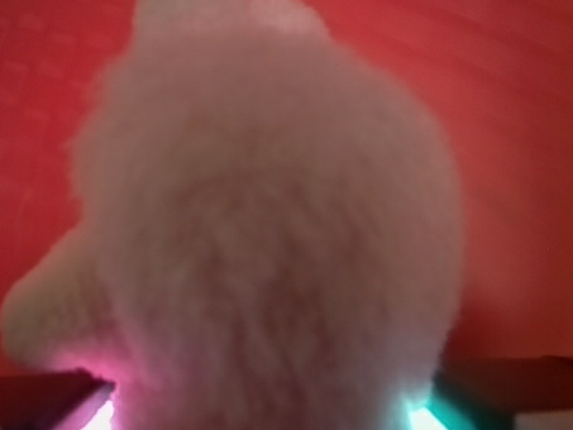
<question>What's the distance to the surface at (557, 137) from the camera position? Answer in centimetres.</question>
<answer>Estimated at 10.1 centimetres.</answer>
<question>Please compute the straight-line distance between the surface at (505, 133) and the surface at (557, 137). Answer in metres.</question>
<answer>About 0.013 metres.</answer>
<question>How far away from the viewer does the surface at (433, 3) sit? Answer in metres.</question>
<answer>Maybe 0.102 metres.</answer>
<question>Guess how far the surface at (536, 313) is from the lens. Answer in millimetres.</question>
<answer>Somewhere near 99 millimetres.</answer>
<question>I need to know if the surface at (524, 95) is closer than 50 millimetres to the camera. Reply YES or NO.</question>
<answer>NO</answer>
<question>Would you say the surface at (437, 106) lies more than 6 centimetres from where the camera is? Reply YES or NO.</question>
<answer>YES</answer>
